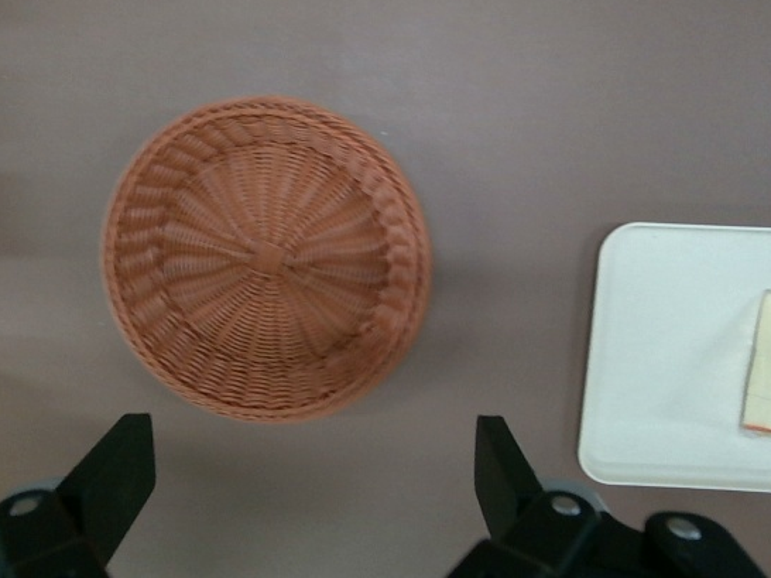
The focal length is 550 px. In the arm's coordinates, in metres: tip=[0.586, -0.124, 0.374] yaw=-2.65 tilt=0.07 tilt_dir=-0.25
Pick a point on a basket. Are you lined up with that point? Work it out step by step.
Basket: pixel (267, 257)
Spot straight below the gripper: (364, 255)
Error right in the picture ≈ -0.093 m
Error up in the picture ≈ -0.001 m
Picture right, in the arm's axes = (cos(yaw), sin(yaw)) = (cos(-2.65), sin(-2.65)) = (-0.882, -0.472)
Picture up, in the arm's axes = (-sin(yaw), cos(yaw)) = (0.472, -0.882)
Move = error right · picture right + error up · picture up = -0.093 · (-0.882, -0.472) + (-0.001) · (0.472, -0.882) = (0.082, 0.045) m
Goal = tip + move = (0.586, -0.124) + (0.082, 0.045) = (0.668, -0.079) m
Distance to move = √(0.082² + 0.045²) = 0.094 m
Lined up (within 0.02 m)? 0.094 ≥ 0.02, so no
